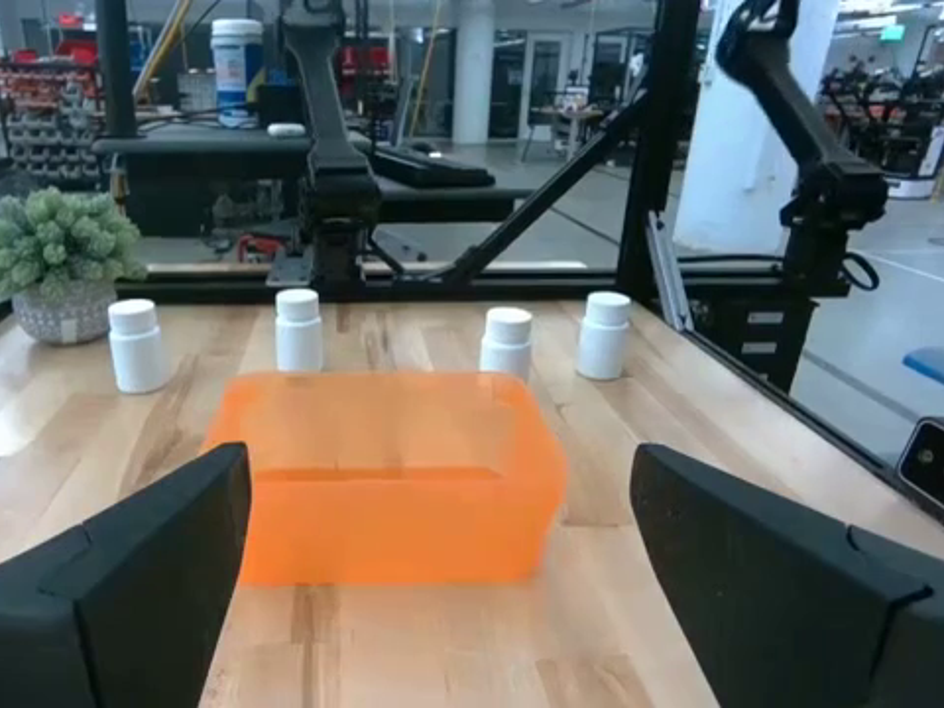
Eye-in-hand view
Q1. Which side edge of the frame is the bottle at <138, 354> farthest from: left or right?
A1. right

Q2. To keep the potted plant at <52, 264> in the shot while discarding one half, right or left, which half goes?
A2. right

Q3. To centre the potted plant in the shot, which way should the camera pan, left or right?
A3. left

